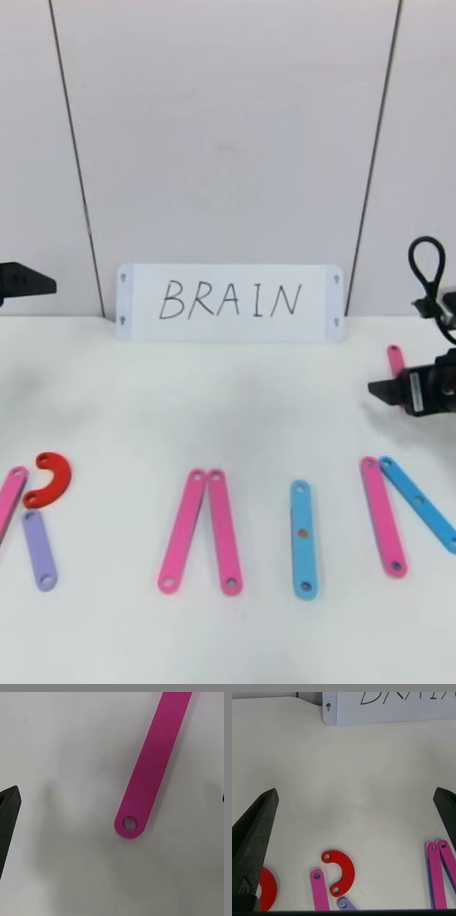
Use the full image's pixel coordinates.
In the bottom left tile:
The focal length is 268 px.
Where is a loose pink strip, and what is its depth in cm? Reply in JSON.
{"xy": [157, 748], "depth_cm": 16.7}
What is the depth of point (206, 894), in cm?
15.5
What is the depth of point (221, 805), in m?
0.166
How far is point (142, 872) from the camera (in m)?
0.159
